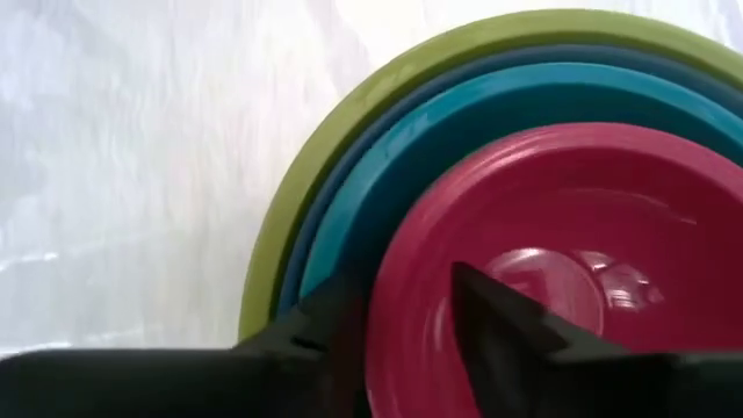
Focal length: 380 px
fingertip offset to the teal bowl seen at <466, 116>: 0.6 in right, 1.7 in up, 0.4 in forward.
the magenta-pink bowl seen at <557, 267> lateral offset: 2.0 in right.
